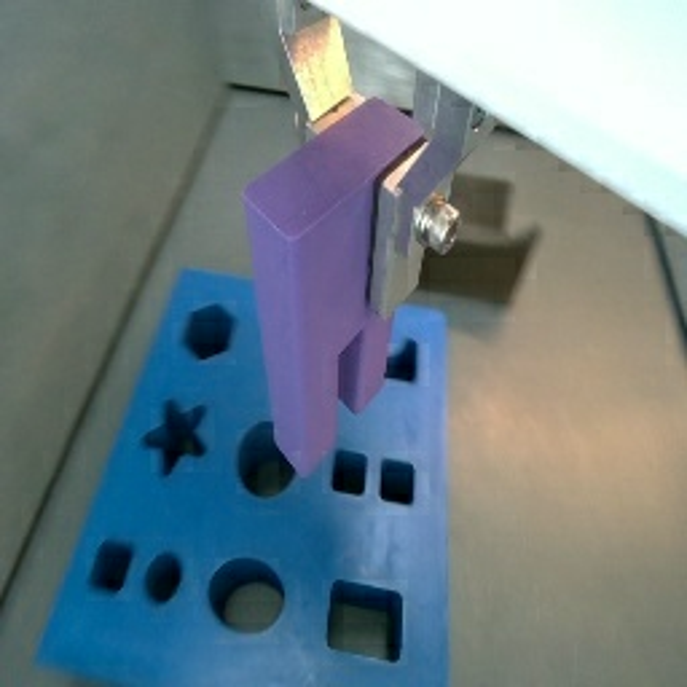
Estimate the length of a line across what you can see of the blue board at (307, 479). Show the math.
Real size ≈ 22.7 cm
Opposite edges: (106, 479), (446, 479)
Size in pixels = 446 - 106 = 340 px
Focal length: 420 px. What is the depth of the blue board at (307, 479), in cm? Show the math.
Depth = focal length · real size / size in pixels = 420 · 22.7 / 340 = 28.0 cm
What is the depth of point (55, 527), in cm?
31.0
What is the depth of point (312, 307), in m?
0.127
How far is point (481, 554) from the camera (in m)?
0.310
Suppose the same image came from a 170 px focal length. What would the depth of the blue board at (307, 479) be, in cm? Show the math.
Depth = focal length · real size / size in pixels = 170 · 22.7 / 340 = 11.3 cm
